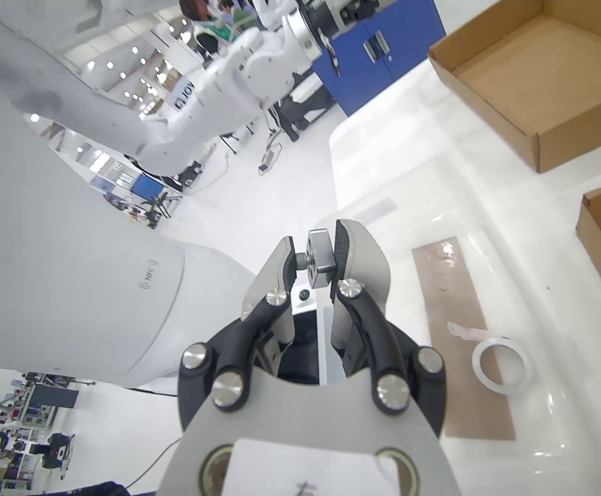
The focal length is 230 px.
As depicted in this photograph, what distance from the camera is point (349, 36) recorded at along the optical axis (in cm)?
93.1

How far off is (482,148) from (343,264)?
35.8 cm

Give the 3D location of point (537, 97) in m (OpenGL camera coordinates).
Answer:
(0.327, 0.196, -0.303)

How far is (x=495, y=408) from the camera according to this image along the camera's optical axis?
199 millimetres

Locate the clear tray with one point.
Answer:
[512, 254]

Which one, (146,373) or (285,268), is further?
(146,373)

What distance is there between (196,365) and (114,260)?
0.252 metres

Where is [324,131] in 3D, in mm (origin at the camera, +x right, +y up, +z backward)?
(140, 888, -1926)

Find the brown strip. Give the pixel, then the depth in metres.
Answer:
(463, 337), 0.243 metres

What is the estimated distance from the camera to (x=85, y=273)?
21.2cm

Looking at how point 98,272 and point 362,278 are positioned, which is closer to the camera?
point 362,278

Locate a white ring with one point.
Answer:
(476, 368)

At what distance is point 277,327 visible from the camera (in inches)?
3.26

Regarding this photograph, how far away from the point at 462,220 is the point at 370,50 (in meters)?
1.052

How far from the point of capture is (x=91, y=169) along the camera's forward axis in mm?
3188

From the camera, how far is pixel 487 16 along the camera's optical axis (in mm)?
361

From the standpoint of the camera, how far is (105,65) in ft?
11.708

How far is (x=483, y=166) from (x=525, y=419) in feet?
0.984

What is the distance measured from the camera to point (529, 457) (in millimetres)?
168

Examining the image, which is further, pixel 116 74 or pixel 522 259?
pixel 116 74
